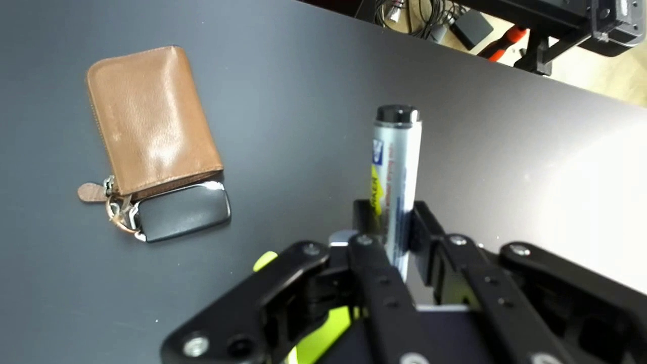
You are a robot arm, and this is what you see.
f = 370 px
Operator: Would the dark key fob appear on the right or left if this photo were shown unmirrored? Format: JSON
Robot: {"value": "left"}
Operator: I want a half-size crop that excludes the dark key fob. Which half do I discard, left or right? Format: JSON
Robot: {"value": "left"}
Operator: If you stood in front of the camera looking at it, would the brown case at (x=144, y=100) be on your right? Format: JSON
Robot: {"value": "yes"}
